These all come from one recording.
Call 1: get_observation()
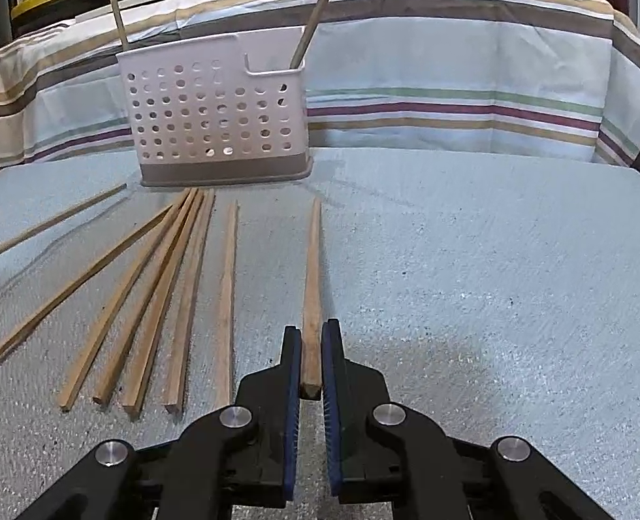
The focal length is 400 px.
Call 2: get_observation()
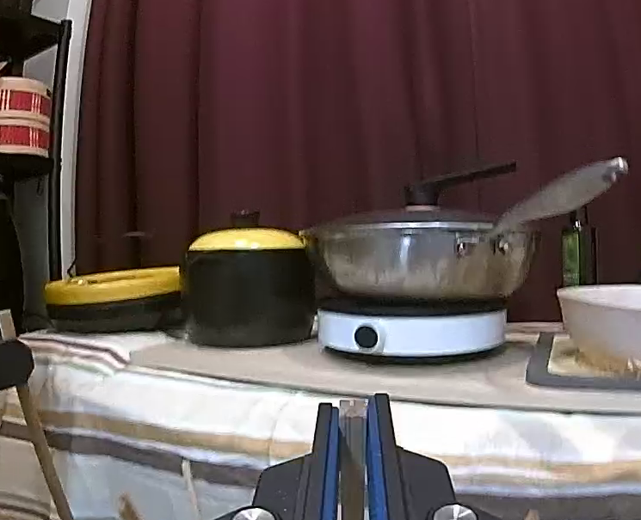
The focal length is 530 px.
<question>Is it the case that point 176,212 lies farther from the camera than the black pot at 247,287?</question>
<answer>yes</answer>
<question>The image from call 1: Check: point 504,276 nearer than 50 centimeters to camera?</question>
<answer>yes</answer>
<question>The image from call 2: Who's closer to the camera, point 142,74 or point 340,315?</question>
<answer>point 340,315</answer>
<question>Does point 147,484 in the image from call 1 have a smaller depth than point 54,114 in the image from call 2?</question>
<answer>yes</answer>
